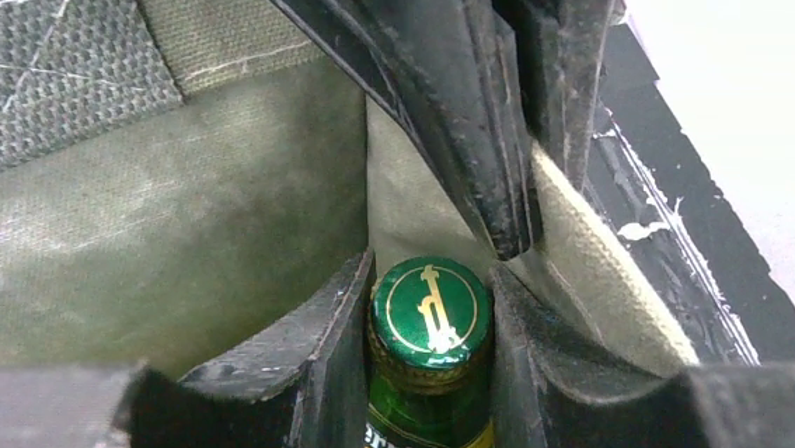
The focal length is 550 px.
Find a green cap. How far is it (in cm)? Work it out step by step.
Position in the image: (431, 313)
Endpoints: (430, 257), (430, 392)
Span in pixels = 392 - 257 = 135 px
Real span: about 2.9 cm
Depth = focal length * real span / span in pixels = 550 * 2.9 / 135 = 11.8 cm
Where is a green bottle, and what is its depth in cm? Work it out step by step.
Position in the image: (428, 434)
Endpoints: (371, 384), (488, 387)
Span in pixels = sqrt((488 - 371)^2 + (387 - 384)^2) = 117 px
Real span: about 2.7 cm
Depth = focal length * real span / span in pixels = 550 * 2.7 / 117 = 12.7 cm
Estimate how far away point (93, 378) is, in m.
0.04
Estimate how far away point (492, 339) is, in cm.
12.1
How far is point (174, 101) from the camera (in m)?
0.11
